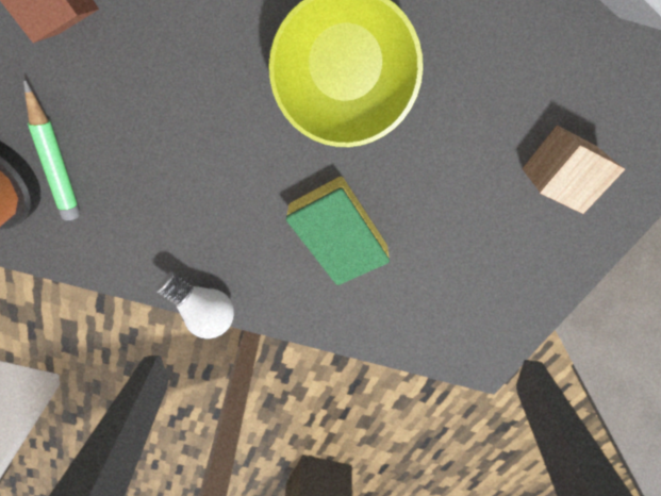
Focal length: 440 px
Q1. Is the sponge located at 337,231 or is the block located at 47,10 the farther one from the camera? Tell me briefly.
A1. That's the sponge.

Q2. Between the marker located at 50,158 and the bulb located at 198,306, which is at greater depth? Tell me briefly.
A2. The bulb, by depth.

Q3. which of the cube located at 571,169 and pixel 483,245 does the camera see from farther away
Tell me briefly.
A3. pixel 483,245

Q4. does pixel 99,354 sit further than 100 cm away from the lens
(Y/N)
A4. Y

